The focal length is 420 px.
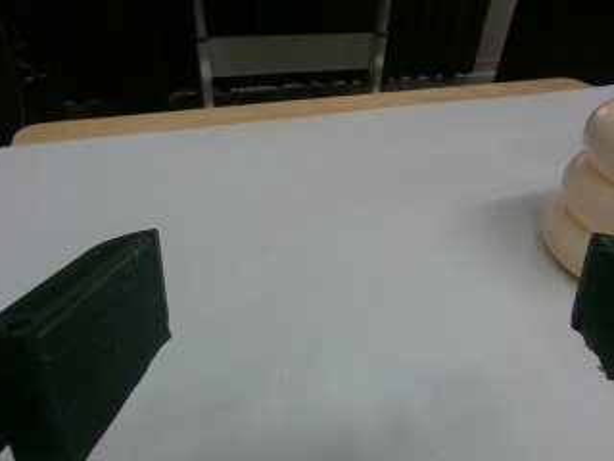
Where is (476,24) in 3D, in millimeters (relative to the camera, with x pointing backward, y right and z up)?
(-2351, 986, 1198)

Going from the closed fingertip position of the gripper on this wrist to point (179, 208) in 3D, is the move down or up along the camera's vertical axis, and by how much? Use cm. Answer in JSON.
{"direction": "up", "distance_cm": 2.4}

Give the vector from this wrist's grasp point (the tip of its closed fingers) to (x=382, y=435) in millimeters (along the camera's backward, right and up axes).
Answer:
(-62, 16, -80)

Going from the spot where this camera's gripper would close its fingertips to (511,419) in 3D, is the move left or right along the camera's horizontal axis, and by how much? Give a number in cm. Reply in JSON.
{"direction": "right", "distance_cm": 7.5}

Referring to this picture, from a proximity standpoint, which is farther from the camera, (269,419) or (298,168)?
(298,168)

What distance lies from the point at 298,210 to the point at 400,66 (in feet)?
7.66

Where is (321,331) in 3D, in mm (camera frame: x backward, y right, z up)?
(-219, 8, -53)

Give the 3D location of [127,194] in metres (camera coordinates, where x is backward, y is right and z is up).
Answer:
(-0.318, -0.133, 0.027)

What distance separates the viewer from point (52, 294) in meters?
0.06

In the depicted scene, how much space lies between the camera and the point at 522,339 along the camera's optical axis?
216 millimetres

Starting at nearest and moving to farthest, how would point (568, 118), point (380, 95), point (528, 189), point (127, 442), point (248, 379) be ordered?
1. point (127, 442)
2. point (248, 379)
3. point (528, 189)
4. point (568, 118)
5. point (380, 95)

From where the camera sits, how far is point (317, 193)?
0.33 metres

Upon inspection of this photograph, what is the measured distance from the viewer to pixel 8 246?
27.0cm

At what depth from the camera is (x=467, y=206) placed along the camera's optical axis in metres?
0.32

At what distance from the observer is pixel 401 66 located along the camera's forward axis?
2.38 meters

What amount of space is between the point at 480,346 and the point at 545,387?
3.4 centimetres

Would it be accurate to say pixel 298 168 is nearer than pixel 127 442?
No

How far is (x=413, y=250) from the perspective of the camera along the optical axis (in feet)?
0.90

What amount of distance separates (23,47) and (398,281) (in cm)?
194.3

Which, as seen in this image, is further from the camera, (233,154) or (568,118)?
(568,118)

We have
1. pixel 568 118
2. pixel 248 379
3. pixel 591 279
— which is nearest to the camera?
pixel 591 279

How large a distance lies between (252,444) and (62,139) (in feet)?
1.24

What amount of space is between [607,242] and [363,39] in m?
1.94

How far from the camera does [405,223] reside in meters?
0.30

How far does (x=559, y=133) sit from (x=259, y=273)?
38.1 centimetres

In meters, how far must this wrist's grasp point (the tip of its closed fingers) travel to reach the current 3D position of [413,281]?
0.15

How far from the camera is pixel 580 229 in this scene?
0.783ft
